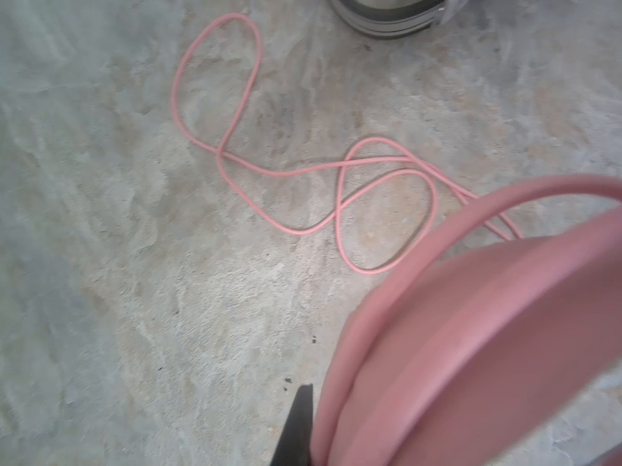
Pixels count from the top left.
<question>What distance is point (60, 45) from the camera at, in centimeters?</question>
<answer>29.4 cm</answer>
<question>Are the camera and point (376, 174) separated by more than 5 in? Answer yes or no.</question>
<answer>yes</answer>
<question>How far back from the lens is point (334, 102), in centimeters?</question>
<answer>26.7 cm</answer>
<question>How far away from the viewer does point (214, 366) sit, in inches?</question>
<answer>10.4 in</answer>
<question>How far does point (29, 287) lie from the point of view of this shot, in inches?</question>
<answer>11.2 in</answer>
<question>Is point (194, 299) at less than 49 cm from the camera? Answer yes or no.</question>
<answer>yes</answer>
